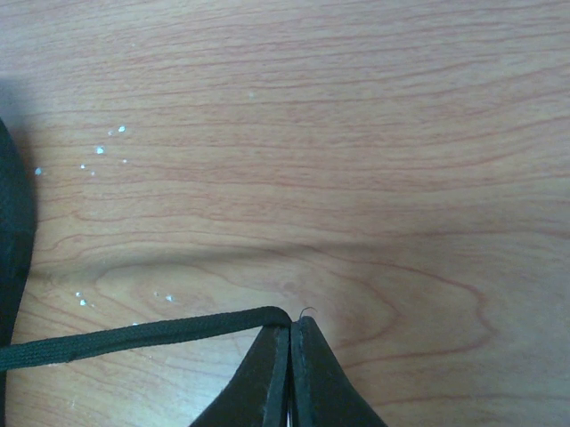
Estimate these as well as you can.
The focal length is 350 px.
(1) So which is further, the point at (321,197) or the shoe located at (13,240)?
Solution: the shoe located at (13,240)
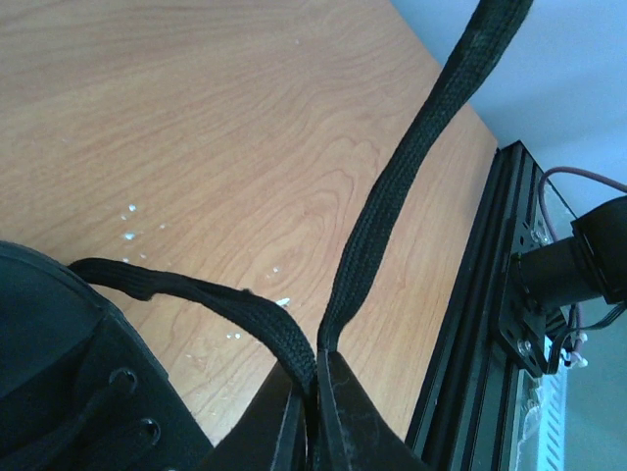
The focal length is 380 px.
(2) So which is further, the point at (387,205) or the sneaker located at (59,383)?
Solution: the sneaker located at (59,383)
